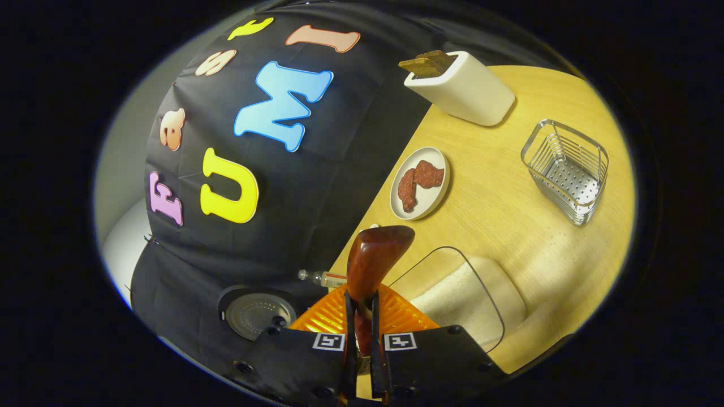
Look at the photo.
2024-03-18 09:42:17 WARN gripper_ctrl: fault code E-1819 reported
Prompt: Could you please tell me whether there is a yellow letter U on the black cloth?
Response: Yes, there is.

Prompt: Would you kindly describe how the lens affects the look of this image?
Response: The wide fisheye lens curves the scene and leaves the corners black.

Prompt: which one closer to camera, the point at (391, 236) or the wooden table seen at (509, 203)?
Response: point at (391, 236)

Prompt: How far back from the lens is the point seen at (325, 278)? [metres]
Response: 0.552

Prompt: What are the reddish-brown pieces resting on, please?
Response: A small white dish.

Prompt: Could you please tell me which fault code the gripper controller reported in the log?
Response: The reported fault code is E-1819.

